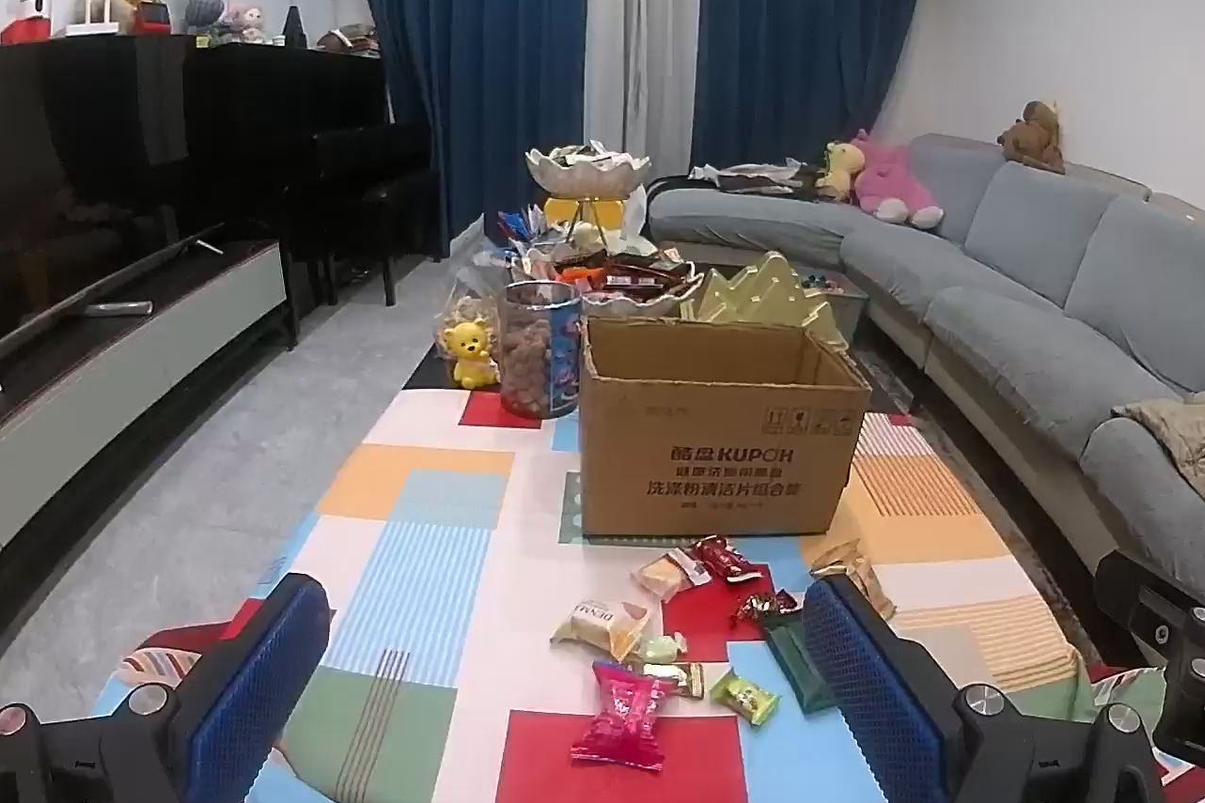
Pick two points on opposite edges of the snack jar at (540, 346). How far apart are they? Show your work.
Real size ≈ 16.4 cm
Edge pixels: (540, 281), (540, 418)
Apparent size = 418 - 281 = 137 px
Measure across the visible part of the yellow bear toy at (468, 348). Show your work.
Real size ≈ 8.5 cm
Edge pixels: (461, 323), (479, 387)
Apparent size = √((479 - 461)² + (387 - 323)²) = 66 px
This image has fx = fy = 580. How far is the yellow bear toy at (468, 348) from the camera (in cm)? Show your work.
Distance = focal length · real size / apparent size = 580 · 8.5 / 66 = 74.7 cm
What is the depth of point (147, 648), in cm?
34.9
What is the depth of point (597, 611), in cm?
38.7
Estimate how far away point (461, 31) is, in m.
2.368
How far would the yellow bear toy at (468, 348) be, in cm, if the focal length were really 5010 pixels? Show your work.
Distance = focal length · real size / apparent size = 5010 · 8.5 / 66 = 645.2 cm
